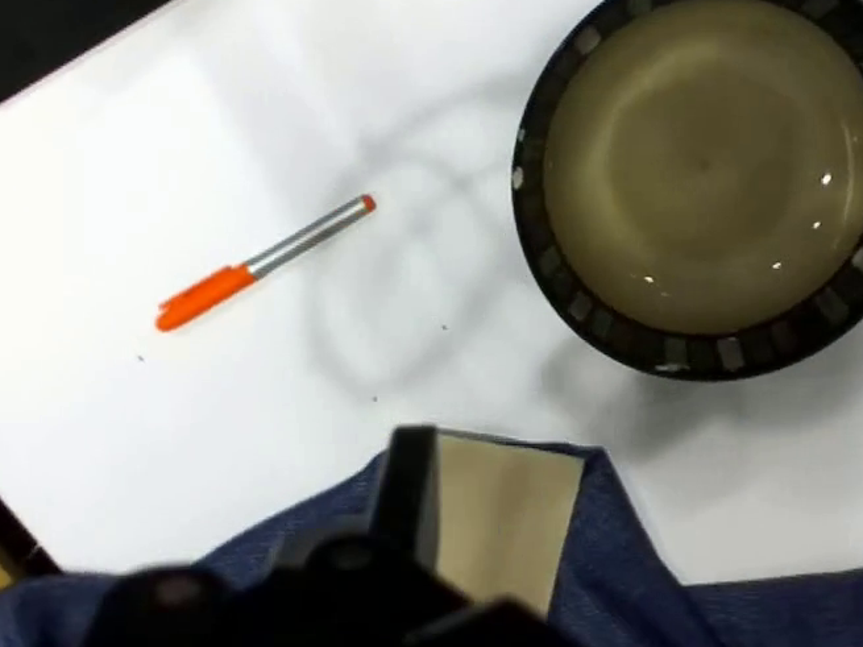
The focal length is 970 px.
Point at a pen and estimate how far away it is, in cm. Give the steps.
Location: (266, 261)
Endpoints: (155, 324), (375, 201)
Size in the image = sqrt((375 - 155)^2 + (324 - 201)^2) = 252 px
Actual size: about 14.0 cm
Distance from the camera = focal length * actual size / size in the image = 970 * 14.0 / 252 = 53.9 cm
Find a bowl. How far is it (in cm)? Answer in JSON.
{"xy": [710, 164], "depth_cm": 50.8}
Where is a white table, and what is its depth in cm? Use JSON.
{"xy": [190, 430], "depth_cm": 55.2}
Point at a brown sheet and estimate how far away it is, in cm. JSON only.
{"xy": [506, 522], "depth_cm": 57.4}
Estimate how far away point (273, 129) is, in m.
0.493
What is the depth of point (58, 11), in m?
1.111
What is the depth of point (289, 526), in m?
0.565
